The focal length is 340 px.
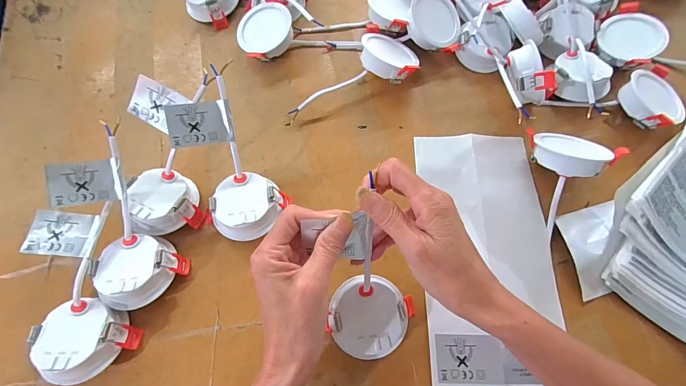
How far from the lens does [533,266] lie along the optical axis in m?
0.323

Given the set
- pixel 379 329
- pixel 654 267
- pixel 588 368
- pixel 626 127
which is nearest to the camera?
pixel 588 368

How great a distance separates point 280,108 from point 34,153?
278mm

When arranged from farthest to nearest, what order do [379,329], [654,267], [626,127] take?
[626,127] → [654,267] → [379,329]

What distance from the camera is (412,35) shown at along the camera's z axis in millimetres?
415

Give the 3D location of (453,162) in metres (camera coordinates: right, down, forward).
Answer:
(0.124, -0.034, 0.375)

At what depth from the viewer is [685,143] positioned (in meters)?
0.333

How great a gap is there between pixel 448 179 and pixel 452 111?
0.307ft

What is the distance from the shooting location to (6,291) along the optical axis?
0.322 m

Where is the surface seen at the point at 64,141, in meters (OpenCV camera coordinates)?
(-0.321, -0.059, 0.391)

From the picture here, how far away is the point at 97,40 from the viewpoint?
0.445m

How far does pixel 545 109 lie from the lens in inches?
16.02

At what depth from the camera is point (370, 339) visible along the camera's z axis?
11.38 inches

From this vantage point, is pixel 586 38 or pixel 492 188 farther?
pixel 586 38

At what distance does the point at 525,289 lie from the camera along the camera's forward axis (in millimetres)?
321

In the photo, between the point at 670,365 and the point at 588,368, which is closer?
the point at 588,368

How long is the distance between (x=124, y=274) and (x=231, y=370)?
13.1cm

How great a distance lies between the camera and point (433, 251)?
9.06 inches

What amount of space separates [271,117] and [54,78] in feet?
0.901

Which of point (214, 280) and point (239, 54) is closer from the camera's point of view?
point (214, 280)

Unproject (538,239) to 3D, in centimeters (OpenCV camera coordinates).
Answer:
(19.6, 4.7, 33.5)

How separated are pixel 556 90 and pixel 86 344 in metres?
0.547

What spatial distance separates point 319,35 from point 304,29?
0.022 m
